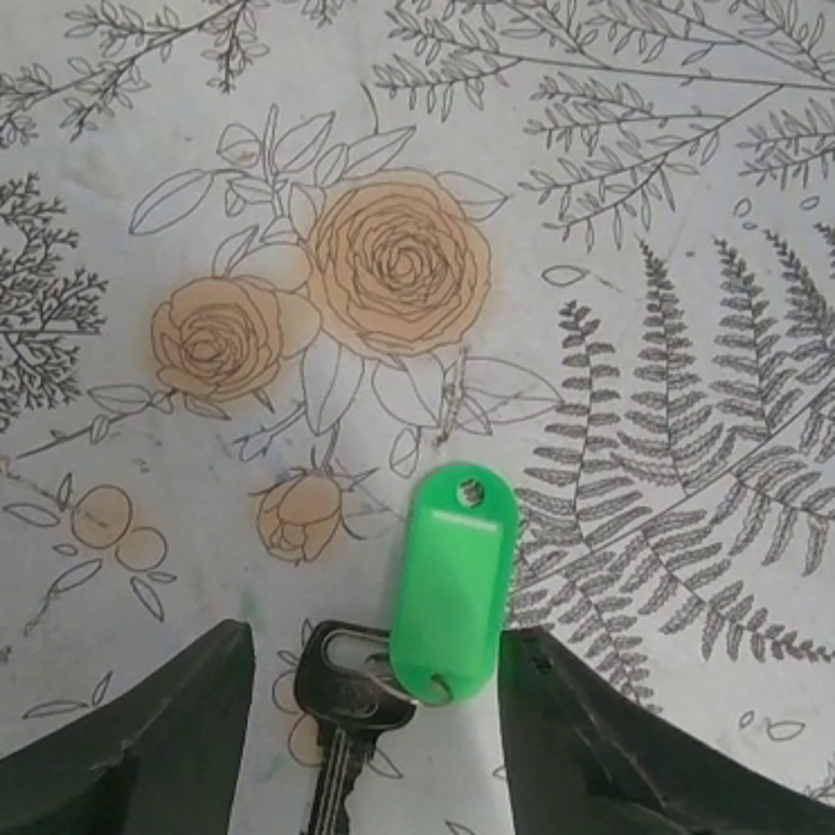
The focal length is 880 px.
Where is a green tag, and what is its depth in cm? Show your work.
Pixel: (449, 620)
Edges: (434, 702), (474, 467)
Size in the image = √((474 − 434)² + (702 − 467)²) = 238 px
Real size ≈ 4.9 cm
Depth = focal length × real size / size in the image = 880 × 4.9 / 238 = 18.1 cm
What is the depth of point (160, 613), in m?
0.172
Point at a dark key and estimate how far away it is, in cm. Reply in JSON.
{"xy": [354, 698], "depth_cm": 17.4}
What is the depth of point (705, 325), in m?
0.194
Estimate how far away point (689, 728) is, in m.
0.185
